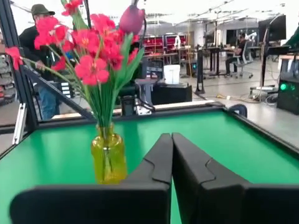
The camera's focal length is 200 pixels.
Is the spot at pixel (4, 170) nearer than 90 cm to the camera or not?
yep
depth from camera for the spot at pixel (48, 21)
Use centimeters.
28.8 cm
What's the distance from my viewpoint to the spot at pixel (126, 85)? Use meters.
0.725 m
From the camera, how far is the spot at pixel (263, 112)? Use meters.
3.265 m
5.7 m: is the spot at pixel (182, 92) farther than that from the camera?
nope
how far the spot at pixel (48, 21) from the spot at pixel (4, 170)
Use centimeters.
39.8 cm
